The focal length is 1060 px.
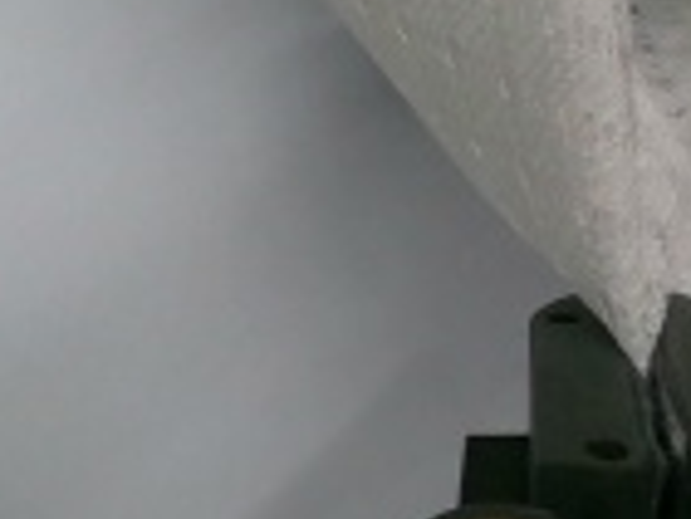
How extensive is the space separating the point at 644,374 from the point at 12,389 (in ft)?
0.247

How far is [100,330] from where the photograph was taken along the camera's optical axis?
13.5 cm

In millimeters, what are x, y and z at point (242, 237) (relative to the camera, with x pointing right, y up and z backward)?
(-12, 2, -141)

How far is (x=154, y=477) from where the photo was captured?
0.414 ft

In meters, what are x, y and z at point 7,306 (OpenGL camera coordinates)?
(-0.039, -0.006, -0.136)

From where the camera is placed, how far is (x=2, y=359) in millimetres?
133

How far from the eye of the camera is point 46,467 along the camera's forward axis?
0.415 feet

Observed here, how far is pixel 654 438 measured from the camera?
0.274 ft

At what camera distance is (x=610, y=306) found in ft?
0.312

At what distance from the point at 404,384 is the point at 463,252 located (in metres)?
0.021

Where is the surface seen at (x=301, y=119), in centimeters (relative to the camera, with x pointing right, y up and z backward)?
(-0.5, 1.8, -14.9)

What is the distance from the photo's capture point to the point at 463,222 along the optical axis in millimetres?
143

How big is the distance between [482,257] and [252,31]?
1.79 inches

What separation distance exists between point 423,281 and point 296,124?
0.028 m

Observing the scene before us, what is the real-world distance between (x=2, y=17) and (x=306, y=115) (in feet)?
0.137

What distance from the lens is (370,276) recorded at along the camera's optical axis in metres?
0.139

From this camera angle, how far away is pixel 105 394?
13.1 centimetres

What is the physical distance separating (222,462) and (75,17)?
6.6 centimetres
